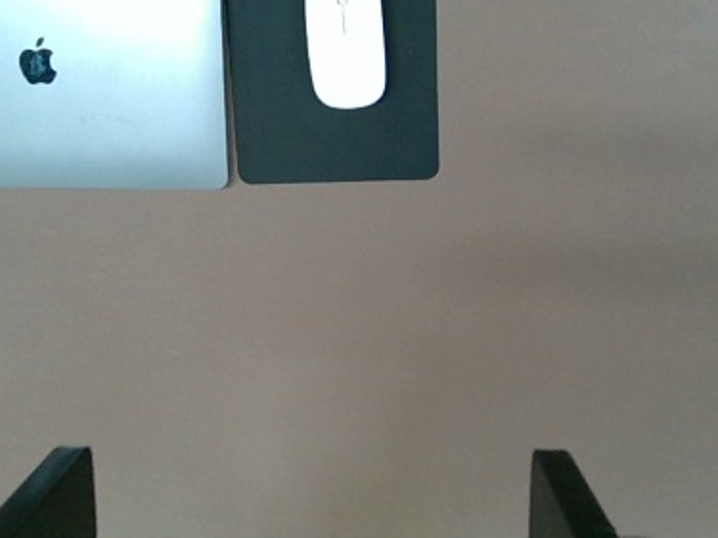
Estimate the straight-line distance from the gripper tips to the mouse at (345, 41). About 448 millimetres.
